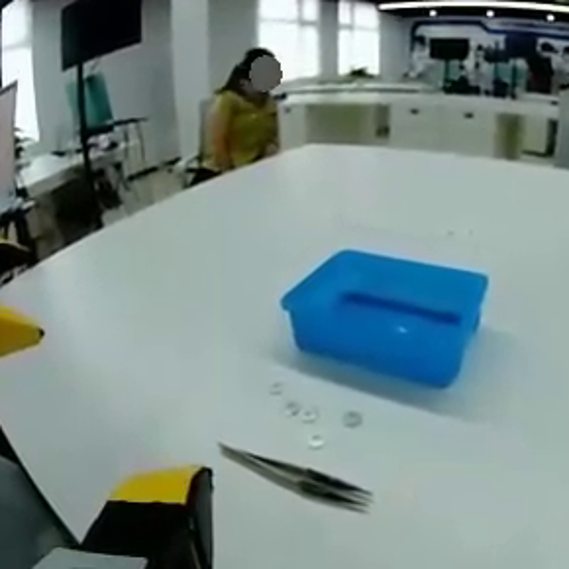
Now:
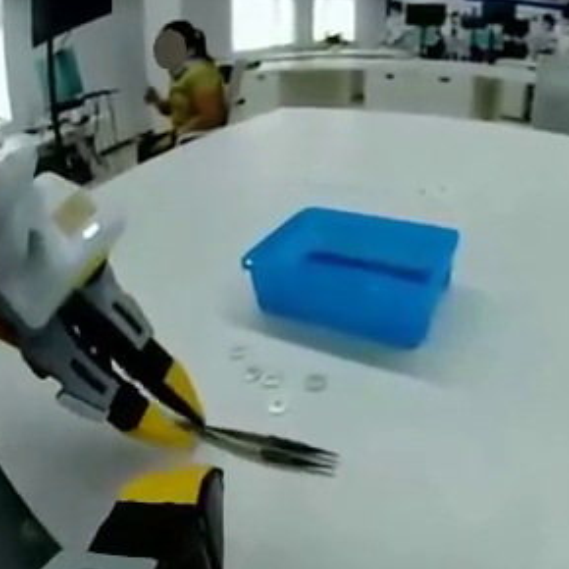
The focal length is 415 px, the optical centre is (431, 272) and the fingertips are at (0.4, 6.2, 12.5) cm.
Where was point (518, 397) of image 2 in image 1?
[543, 434]
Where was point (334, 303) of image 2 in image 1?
[370, 344]
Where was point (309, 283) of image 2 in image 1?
[344, 323]
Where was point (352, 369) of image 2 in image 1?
[386, 407]
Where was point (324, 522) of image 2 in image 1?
[356, 553]
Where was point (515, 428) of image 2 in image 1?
[539, 463]
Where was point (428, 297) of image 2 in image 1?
[459, 338]
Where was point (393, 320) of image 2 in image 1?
[425, 360]
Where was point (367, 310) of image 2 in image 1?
[400, 350]
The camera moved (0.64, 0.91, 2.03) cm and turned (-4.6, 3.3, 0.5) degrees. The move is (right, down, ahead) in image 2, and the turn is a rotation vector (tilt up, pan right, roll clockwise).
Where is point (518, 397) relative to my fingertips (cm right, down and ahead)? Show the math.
Match in image 1: (543, 434)
Lens distortion: too large to triangulate
Estimated depth ≈ 28.8 cm
Right of the camera ≈ 6.4 cm
Down from the camera ≈ 9.1 cm
Offset = (right, down, depth) − fingertips = (6.4, 9.1, 28.8) − (0.4, 6.2, 12.5) = (6.0, 2.9, 16.3) cm
Would closing now pinch that exact spot? no
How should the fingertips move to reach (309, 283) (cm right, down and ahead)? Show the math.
Match in image 1: (344, 323)
Lens distortion: too large to triangulate
Estimated depth ≈ 31.8 cm
Right of the camera ≈ -9.6 cm
Down from the camera ≈ 0.9 cm
Offset = (right, down, depth) − fingertips = (-9.6, 0.9, 31.8) − (0.4, 6.2, 12.5) = (-10.0, -5.3, 19.3) cm
Would closing now pinch that exact spot? no
